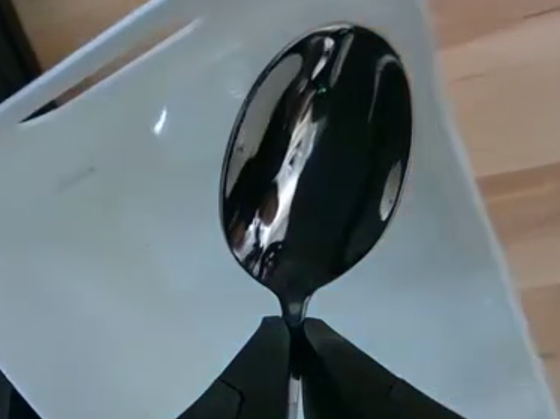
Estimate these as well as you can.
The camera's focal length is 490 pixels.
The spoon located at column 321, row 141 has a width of 3.6 centimetres.
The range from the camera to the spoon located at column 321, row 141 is 9.4 centimetres.
